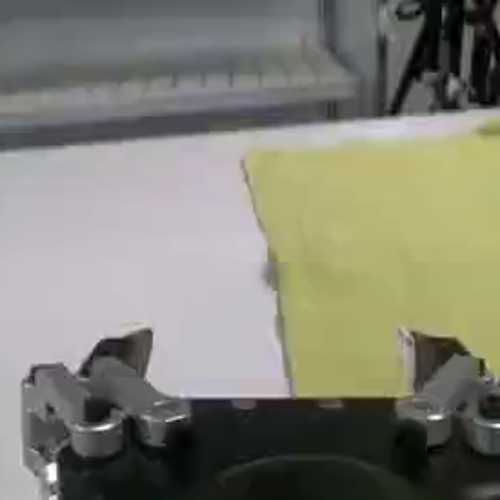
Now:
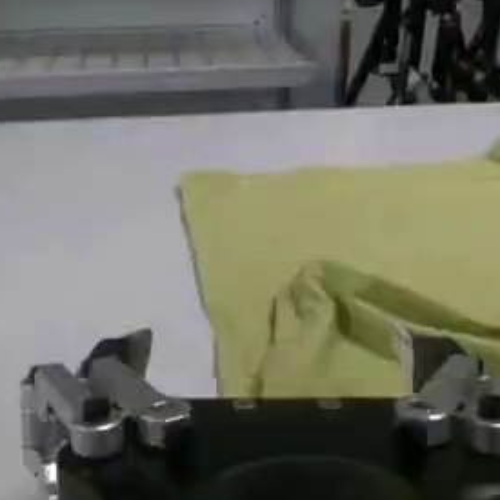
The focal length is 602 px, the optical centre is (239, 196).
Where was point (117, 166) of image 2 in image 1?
[181, 172]
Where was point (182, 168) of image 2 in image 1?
[235, 171]
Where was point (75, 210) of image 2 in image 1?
[150, 206]
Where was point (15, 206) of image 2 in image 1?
[103, 205]
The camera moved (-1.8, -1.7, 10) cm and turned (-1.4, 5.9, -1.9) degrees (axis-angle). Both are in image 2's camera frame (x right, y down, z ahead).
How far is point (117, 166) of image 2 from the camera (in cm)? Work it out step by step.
Same point in image 1: (181, 172)
Lens distortion: small
With the camera's turn undone = (181, 172) rotated by (1.4, -5.9, 1.9) degrees = (119, 154)
Parallax in y = 154 − 166 = -12 px
Pixels from centre = 154 − 196 = -42 px
Depth = (focal length × move down − pixels from centre × move ahead) / parallax = (602 × (-1.7) − (-42) × 10) / (-12) = (-1023.4 − (-420)) / (-12) = -603.4 / (-12) = 50.3 cm
